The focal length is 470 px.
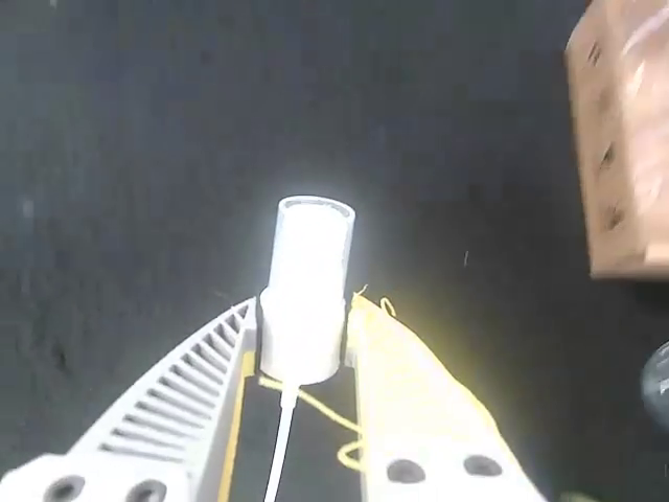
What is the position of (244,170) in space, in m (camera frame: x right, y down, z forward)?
(-0.051, -0.050, 0.314)

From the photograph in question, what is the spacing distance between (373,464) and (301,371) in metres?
0.050

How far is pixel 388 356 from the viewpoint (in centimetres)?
11.0

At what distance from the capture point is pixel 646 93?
0.260 m

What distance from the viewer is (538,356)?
0.911ft

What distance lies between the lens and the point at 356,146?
31.6 centimetres

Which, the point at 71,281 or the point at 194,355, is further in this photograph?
the point at 71,281

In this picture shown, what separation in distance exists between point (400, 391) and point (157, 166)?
0.266 metres

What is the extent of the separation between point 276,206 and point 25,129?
0.183 meters

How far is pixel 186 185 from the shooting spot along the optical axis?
313mm

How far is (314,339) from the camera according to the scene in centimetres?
12.3

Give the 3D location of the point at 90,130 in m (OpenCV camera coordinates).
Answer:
(-0.157, -0.079, 0.325)

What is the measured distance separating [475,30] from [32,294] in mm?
340

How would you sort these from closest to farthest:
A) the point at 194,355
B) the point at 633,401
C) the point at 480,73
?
the point at 194,355, the point at 633,401, the point at 480,73

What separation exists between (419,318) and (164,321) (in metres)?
0.155

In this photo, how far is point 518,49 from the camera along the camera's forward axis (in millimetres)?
326

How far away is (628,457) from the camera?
0.260 m

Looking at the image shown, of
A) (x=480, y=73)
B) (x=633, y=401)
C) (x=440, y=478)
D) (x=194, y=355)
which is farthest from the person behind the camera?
(x=480, y=73)

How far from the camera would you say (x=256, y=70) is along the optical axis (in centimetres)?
33.1

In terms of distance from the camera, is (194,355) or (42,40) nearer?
(194,355)

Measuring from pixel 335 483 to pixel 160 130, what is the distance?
0.247 m

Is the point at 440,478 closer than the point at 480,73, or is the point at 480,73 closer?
the point at 440,478

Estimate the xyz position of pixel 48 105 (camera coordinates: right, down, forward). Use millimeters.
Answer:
(-188, -97, 330)
